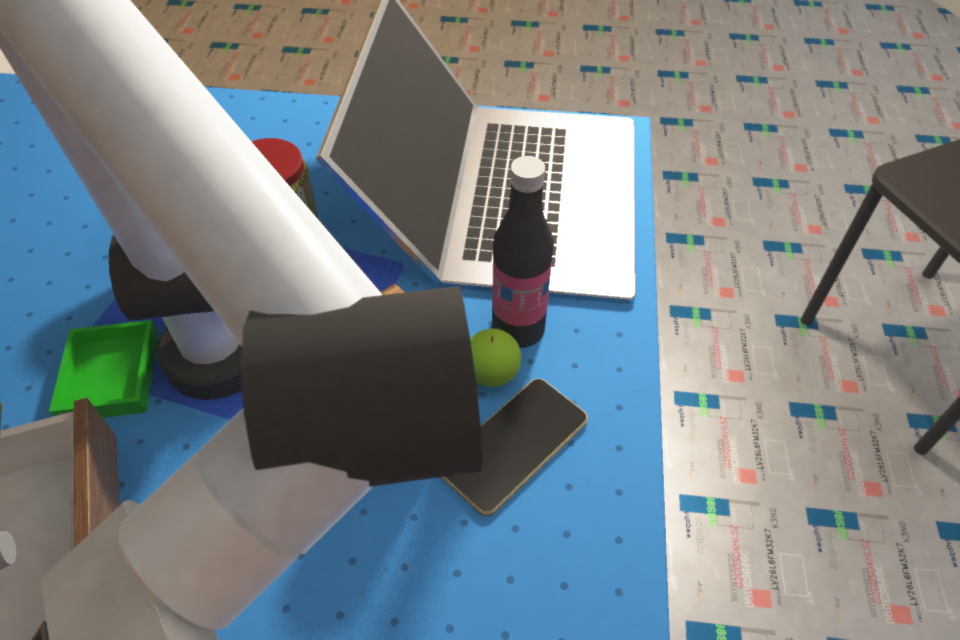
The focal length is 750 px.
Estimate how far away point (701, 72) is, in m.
2.470
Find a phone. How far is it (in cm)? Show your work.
Position in the image: (518, 445)
Endpoints: (487, 419), (538, 470)
Size in pixels = √((538 − 487)² + (470 − 419)²) = 72 px
Physical size ≈ 7.3 cm
Depth = focal length × physical size / size in pixels = 750 × 7.3 / 72 = 76.0 cm
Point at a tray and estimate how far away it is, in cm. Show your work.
Position in the image: (107, 368)
Endpoints: (60, 367), (152, 369)
Size in pixels = √((152 − 60)² + (369 − 367)²) = 92 px
Physical size ≈ 9.6 cm
Depth = focal length × physical size / size in pixels = 750 × 9.6 / 92 = 78.3 cm
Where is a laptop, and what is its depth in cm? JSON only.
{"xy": [462, 169], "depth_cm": 99.3}
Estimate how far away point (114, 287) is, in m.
0.667
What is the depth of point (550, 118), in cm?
106.7
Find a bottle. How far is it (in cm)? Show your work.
Position in the image: (523, 257)
Endpoints: (493, 251), (552, 252)
Size in pixels = √((552 − 493)² + (252 − 251)²) = 59 px
Physical size ≈ 5.7 cm
Depth = focal length × physical size / size in pixels = 750 × 5.7 / 59 = 72.5 cm
